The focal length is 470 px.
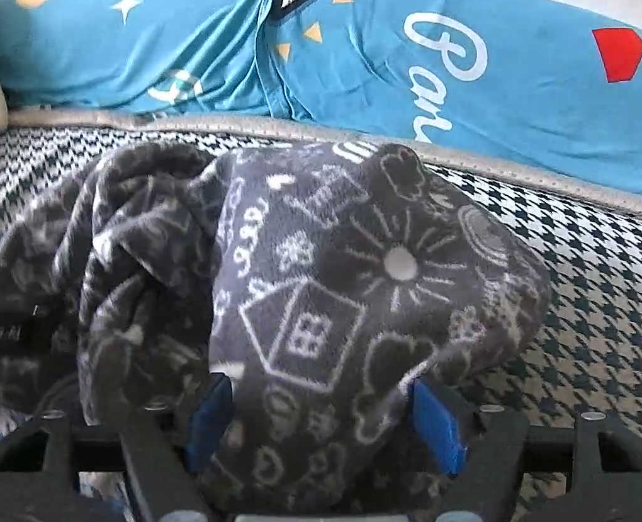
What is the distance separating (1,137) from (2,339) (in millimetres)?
501

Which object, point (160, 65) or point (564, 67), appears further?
point (160, 65)

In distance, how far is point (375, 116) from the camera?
1.460ft

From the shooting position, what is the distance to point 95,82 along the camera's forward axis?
0.504 m

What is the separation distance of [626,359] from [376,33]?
352mm

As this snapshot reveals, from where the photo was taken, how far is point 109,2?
18.14 inches

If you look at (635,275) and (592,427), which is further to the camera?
(635,275)

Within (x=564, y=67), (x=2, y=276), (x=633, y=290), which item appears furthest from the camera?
(x=564, y=67)

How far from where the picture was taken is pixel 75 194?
257 mm

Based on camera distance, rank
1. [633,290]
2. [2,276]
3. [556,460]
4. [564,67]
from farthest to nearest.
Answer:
[564,67]
[633,290]
[2,276]
[556,460]

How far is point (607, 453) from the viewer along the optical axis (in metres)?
0.071

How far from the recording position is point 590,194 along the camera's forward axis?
0.386 metres

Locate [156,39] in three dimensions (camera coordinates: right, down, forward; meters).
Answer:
(-0.185, -0.249, 0.464)

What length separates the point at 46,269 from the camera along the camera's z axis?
0.238 meters

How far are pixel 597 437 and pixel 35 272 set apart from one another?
27.3cm

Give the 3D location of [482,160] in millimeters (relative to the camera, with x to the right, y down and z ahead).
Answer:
(154, -97, 424)

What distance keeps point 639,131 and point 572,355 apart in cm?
26.1

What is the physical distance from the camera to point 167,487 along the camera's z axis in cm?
6.3

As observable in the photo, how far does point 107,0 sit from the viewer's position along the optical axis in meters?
0.461

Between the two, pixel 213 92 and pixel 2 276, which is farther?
pixel 213 92

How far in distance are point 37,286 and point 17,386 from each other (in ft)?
0.198

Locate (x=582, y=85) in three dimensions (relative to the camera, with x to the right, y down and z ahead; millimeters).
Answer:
(248, -167, 373)

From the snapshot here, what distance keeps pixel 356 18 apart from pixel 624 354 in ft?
1.213
